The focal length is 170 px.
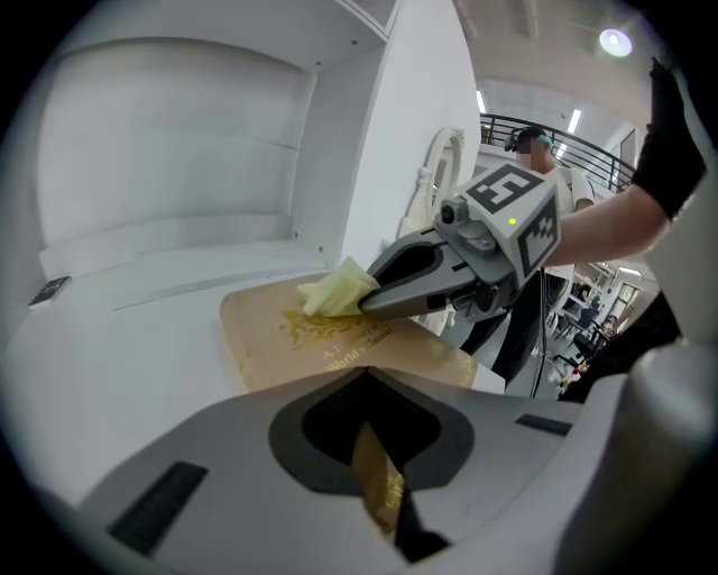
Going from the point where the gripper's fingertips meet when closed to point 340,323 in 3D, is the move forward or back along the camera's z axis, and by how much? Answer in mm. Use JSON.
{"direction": "forward", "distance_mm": 45}

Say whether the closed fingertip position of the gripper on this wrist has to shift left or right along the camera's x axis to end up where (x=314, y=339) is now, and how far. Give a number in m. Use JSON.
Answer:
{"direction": "left", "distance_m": 0.046}

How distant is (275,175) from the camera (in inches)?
15.16

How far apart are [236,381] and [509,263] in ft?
0.807

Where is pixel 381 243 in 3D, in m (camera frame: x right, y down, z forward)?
(0.108, -0.228, 0.862)

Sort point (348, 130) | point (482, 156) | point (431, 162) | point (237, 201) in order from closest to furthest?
point (348, 130) < point (237, 201) < point (431, 162) < point (482, 156)

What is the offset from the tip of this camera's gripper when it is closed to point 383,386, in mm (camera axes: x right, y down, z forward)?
(4, 2, -24)

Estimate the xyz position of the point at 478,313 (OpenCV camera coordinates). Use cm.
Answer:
(13.5, 3.1, 17.3)

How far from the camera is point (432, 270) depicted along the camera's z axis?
0.469ft

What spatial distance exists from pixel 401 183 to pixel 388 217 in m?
0.181

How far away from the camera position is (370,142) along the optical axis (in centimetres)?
51.9

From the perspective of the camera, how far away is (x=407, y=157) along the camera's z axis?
694 millimetres

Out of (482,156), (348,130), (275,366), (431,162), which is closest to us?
(275,366)

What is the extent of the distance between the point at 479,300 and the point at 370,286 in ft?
0.355

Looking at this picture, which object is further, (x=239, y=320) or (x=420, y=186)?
(x=420, y=186)

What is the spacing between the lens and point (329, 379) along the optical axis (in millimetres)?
89

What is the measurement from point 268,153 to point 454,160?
1311 mm

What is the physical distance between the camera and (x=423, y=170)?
796 mm

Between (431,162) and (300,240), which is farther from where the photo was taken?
(431,162)

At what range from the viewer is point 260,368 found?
0.099m

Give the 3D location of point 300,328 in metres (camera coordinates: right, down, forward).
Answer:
(-0.052, 0.036, 0.139)

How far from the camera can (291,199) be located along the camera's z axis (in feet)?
1.454

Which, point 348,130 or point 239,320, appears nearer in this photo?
point 239,320

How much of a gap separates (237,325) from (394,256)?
16.5 centimetres

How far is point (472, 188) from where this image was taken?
0.132 meters

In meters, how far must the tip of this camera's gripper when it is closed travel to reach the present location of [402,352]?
0.043

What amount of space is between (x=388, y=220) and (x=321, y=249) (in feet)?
1.782
